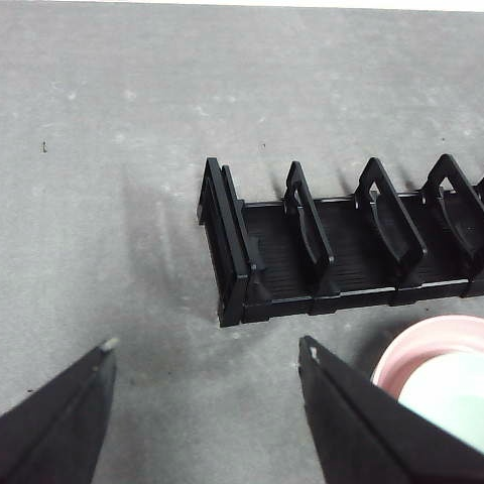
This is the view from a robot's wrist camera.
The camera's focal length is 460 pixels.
What direction, left or right, puts the gripper in line with the pink plate at (x=439, y=335)?
Answer: right
The black rack at (x=297, y=254) - right of the hand or not?
Answer: yes
Please estimate how far the pink plate at (x=439, y=335) lies ahead of the gripper tips along its pointing axis. [cm]
Answer: 21.7
From the tips of the fingers, how far forward along the approach axis is the black rack at (x=297, y=254) in cm?
Answer: 29.3
